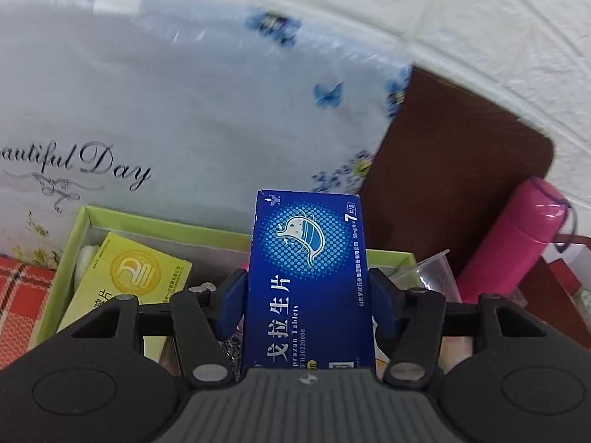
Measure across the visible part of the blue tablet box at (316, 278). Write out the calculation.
Physical size ~ 5.1 cm
Edges: (247, 281), (366, 277)
Apparent size = sqrt((366 - 247)**2 + (281 - 277)**2) = 119 px
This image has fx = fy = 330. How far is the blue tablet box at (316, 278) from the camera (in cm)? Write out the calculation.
Depth = focal length * physical size / apparent size = 330 * 5.1 / 119 = 14.1 cm
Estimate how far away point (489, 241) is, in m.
0.301
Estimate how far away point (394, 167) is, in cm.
24.9
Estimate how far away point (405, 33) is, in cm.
20.5
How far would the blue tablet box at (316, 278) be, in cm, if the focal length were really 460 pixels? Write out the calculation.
Depth = focal length * physical size / apparent size = 460 * 5.1 / 119 = 19.7 cm
